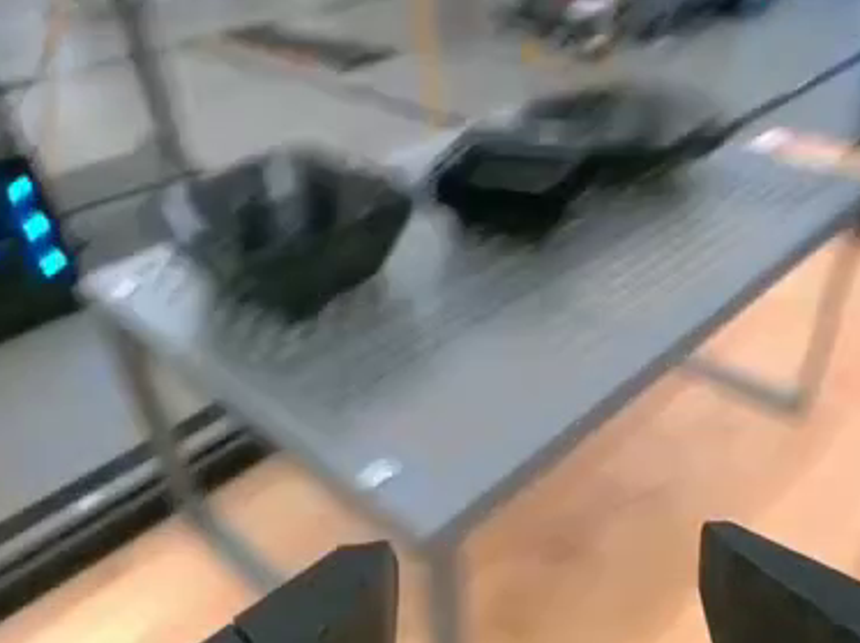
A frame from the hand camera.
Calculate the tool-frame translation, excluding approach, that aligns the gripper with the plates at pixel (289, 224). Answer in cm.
Left 8.3 centimeters; up 2.8 centimeters
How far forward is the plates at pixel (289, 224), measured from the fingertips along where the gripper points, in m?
0.206 meters
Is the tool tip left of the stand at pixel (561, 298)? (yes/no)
Yes
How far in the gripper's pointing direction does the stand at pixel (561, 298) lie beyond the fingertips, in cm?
19.1 centimeters
